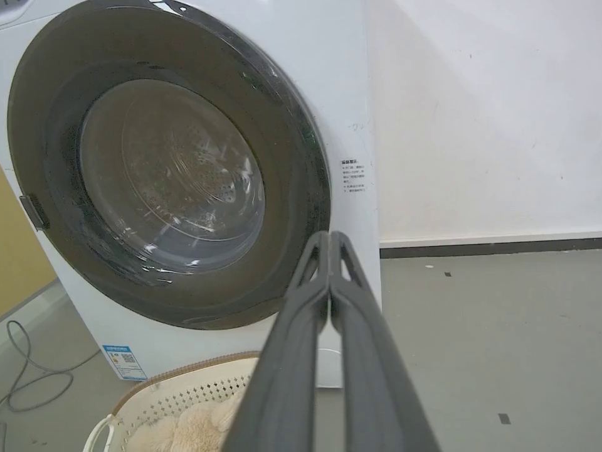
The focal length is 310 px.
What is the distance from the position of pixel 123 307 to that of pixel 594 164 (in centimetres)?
124.3

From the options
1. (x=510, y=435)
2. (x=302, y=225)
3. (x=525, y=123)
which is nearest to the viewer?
(x=302, y=225)

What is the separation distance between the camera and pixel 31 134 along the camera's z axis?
44.9 cm

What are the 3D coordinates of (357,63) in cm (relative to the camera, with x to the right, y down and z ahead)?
(6.6, -19.0, 35.3)

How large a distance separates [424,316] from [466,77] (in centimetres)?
64.1

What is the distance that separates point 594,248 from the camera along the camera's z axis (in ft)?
2.926

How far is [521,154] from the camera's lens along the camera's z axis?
2.691ft

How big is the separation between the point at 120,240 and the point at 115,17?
345mm

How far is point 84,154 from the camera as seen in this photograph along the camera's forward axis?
1.611 ft

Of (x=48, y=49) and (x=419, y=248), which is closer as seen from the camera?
(x=48, y=49)

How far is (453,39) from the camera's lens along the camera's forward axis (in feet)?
2.411

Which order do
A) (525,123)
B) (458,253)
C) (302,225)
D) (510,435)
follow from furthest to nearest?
(458,253)
(525,123)
(510,435)
(302,225)

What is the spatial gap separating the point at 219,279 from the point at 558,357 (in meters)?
0.723

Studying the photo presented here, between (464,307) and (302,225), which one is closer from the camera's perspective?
(302,225)

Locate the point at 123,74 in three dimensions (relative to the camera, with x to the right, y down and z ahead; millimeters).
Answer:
(-225, -193, 398)

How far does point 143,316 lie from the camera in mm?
617

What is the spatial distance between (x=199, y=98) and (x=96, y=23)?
5.26 inches

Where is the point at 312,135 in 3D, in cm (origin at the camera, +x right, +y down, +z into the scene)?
(1.4, -10.5, 35.6)

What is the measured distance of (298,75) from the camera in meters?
0.373

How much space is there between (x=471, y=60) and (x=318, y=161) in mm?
660

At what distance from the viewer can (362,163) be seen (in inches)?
15.87

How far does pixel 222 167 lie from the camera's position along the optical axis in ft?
1.641

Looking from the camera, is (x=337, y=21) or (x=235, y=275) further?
(x=235, y=275)
